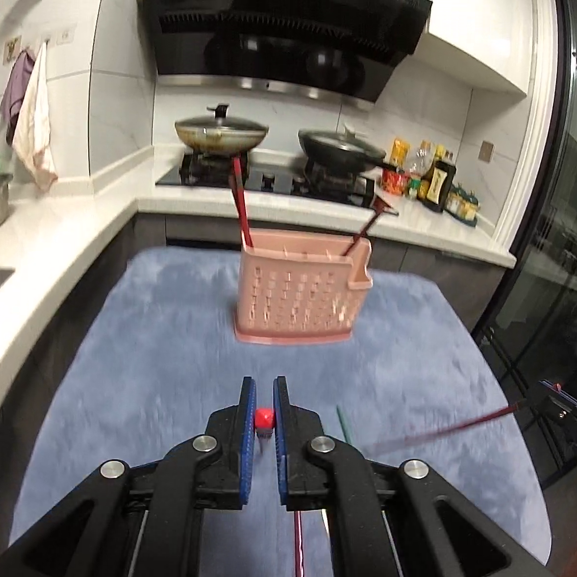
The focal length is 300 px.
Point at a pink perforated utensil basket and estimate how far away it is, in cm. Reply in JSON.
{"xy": [302, 292], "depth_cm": 39.2}
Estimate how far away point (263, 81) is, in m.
0.934
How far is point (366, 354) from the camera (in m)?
0.448
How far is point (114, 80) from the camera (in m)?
0.617
